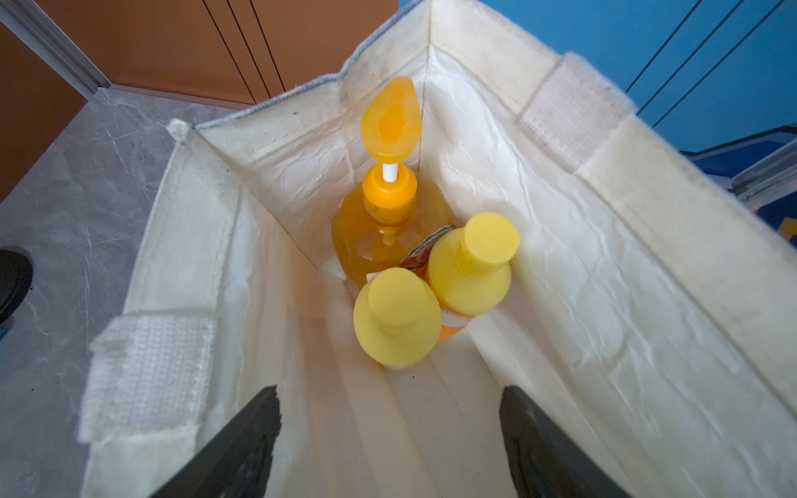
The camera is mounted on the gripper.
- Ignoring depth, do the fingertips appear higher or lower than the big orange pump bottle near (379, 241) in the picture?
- lower
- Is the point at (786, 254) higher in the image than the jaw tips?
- yes
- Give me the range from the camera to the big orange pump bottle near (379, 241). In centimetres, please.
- ~19.8 centimeters
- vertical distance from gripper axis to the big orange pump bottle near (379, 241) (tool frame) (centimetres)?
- 0.1 centimeters up
